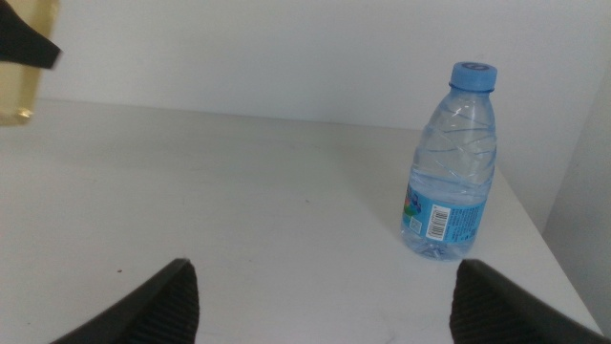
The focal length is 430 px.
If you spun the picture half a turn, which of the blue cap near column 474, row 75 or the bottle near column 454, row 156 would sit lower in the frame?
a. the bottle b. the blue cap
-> b.
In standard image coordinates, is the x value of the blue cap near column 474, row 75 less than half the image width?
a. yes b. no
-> b.
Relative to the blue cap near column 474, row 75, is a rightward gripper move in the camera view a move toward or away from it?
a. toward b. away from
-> a.
